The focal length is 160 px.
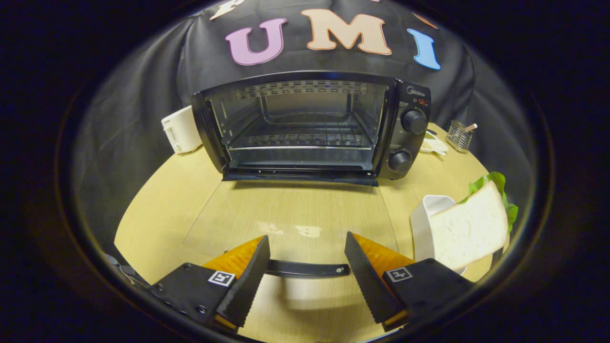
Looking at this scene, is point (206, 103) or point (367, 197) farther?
point (367, 197)

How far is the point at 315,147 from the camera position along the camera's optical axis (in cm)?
24.1

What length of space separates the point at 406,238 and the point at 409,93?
0.710ft

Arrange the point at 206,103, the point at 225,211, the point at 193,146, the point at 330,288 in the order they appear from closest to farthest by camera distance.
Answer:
1. the point at 330,288
2. the point at 206,103
3. the point at 225,211
4. the point at 193,146

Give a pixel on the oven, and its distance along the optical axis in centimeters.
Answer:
[312,126], 34.1 centimeters

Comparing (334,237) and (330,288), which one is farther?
(334,237)

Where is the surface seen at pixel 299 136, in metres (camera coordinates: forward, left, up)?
(0.280, 0.017, 0.087)

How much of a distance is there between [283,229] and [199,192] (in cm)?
18.8

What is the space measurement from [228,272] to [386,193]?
248 mm

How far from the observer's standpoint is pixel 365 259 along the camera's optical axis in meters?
0.092

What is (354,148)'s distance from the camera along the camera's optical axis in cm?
22.8

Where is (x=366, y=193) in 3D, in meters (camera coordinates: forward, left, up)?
(0.239, -0.094, -0.029)

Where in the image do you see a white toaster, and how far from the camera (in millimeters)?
[180, 129], 317 millimeters

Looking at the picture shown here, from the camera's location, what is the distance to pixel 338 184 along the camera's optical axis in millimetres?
255

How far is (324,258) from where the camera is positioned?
16.2 centimetres

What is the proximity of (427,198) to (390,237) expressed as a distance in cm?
8.1

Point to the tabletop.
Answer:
(162,200)

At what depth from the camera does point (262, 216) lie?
0.209 metres

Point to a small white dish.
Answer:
(432, 145)

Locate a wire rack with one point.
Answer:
[299,141]

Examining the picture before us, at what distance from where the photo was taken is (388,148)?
0.192 meters

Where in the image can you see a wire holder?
[460, 136]

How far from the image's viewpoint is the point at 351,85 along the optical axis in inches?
6.19
